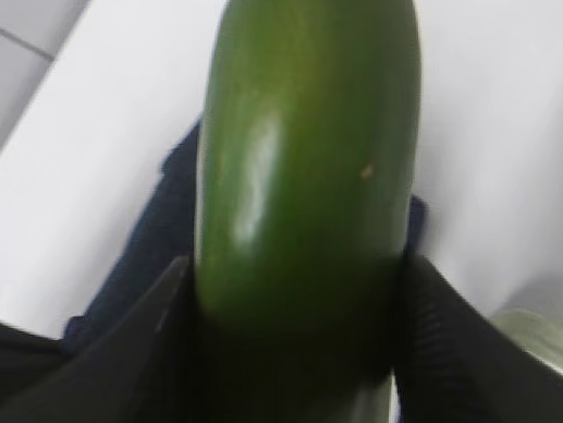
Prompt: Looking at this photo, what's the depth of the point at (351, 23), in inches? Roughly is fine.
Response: The point at (351, 23) appears at a camera distance of 3 in.

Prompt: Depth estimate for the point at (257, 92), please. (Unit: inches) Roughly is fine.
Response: From the viewpoint of this photo, the point at (257, 92) is 3 in away.

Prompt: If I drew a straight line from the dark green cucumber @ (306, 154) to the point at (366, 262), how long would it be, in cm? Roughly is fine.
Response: The vector from the dark green cucumber @ (306, 154) to the point at (366, 262) has a length of 2 cm.

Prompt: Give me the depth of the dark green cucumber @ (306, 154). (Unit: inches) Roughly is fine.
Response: The estimated depth of the dark green cucumber @ (306, 154) from the camera is 3 in.

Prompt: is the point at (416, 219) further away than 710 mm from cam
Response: No

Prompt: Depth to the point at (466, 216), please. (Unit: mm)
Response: The range from the camera to the point at (466, 216) is 403 mm.

